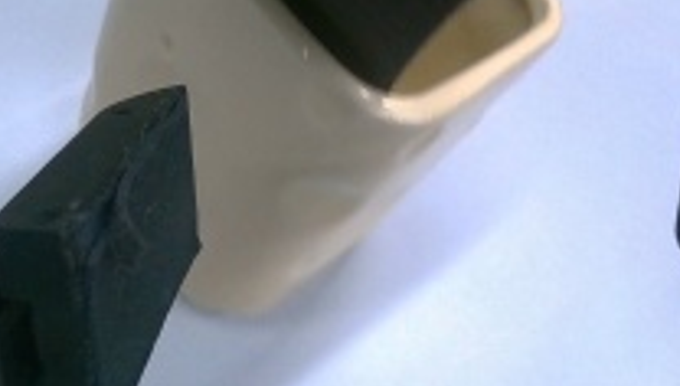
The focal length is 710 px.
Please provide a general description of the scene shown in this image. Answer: A glossy cream-coloured cup with a squared rim lies or stands at an angle against a plain, pale bluish-white surface. Two dark gripper fingers are visible, one at the lower left in front of the cup and the other reaching into its opening at the top. A small part of a dark object also appears at the right edge.
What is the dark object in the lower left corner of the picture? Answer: It appears to be one of the fingers of the gripper.
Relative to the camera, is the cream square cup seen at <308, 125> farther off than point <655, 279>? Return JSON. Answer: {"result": false}
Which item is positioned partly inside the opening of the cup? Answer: A dark gripper finger is partly inside the opening of the cup.
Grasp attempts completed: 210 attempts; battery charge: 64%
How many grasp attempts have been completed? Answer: 210 attempts
